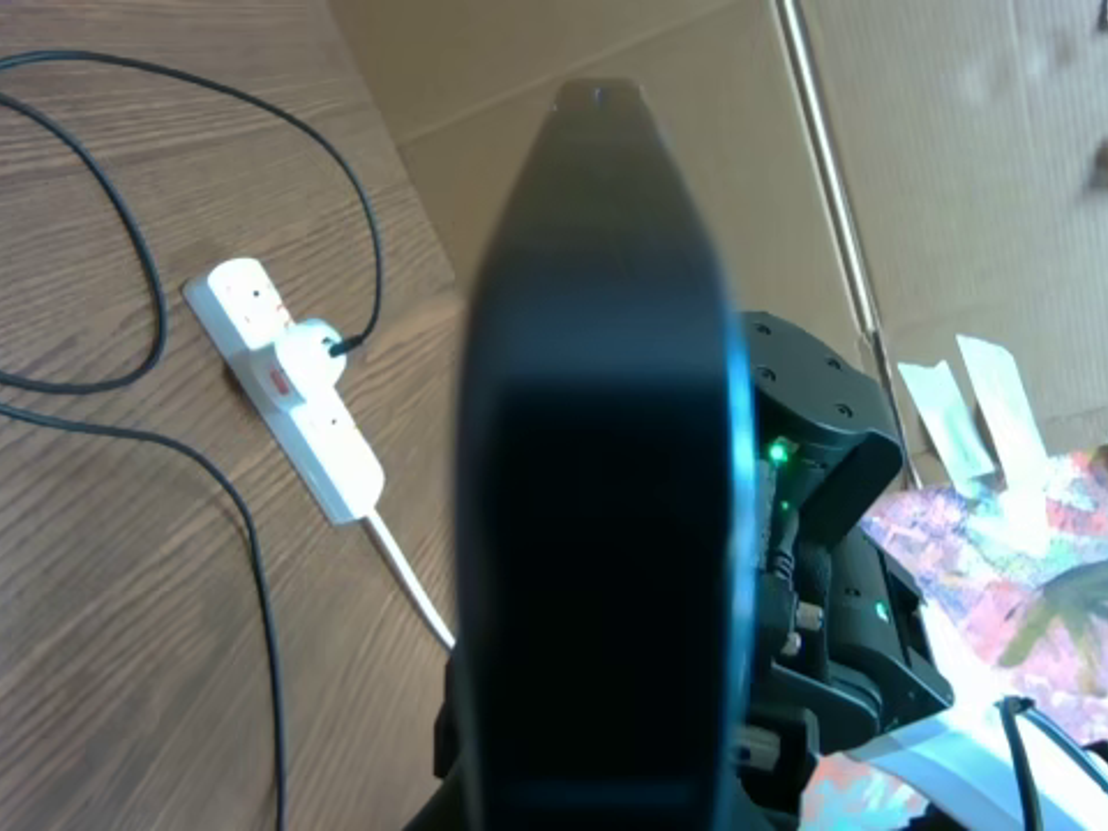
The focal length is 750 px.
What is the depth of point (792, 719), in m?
0.20
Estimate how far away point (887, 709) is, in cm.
26.8
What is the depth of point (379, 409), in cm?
67.4
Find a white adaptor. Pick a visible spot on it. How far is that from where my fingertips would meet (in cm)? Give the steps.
Where the fingertips would meet: pixel (596, 682), depth ≈ 9.5 cm
White adaptor: pixel (275, 349), depth ≈ 49.6 cm
Forward = object depth - fingertip depth = 49.6 - 9.5 = 40.1 cm
Right of the fingertips ≈ -21.7 cm
Down from the fingertips ≈ -7.8 cm
Total distance = √(forward² + right² + down²) = √(40.1² + (-21.7)² + (-7.8)²) = 46.3 cm
